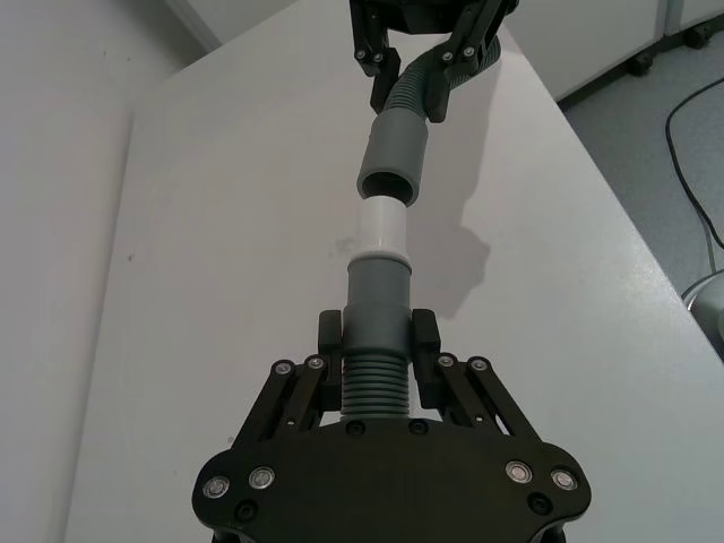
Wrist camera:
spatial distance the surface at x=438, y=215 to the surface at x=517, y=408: 235 mm.
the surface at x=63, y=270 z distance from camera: 496 mm.
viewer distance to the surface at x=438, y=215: 354 mm.
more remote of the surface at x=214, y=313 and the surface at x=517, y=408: The surface at x=214, y=313.
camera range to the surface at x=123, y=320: 479 mm.
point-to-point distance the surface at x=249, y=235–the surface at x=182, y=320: 106 mm.
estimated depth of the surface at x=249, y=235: 448 mm.
